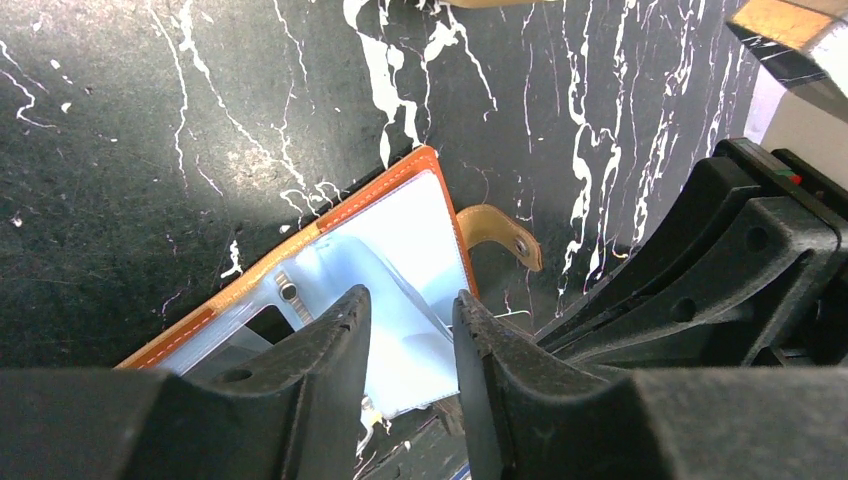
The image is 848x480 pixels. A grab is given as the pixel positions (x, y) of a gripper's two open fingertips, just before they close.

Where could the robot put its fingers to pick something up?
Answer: [[495, 267], [530, 210]]

